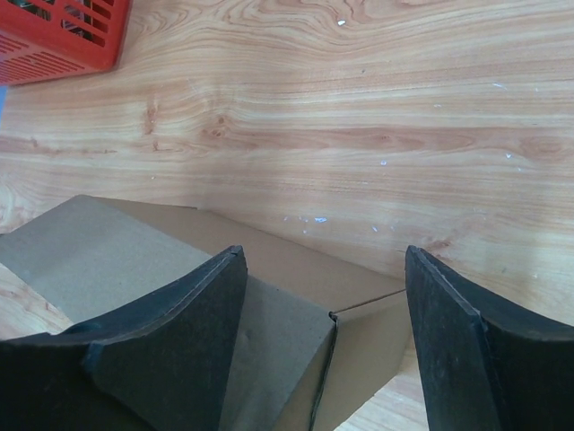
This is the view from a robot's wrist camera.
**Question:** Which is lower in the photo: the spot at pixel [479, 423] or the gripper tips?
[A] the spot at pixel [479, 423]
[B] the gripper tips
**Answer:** [A] the spot at pixel [479, 423]

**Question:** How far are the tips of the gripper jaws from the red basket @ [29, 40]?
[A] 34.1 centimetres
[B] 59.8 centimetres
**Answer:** [A] 34.1 centimetres

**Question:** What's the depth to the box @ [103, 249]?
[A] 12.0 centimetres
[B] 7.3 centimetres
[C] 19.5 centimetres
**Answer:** [C] 19.5 centimetres

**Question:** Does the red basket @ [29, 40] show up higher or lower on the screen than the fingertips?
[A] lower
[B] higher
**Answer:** [B] higher

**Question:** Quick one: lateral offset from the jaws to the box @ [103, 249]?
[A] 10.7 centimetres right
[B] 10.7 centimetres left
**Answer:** [B] 10.7 centimetres left

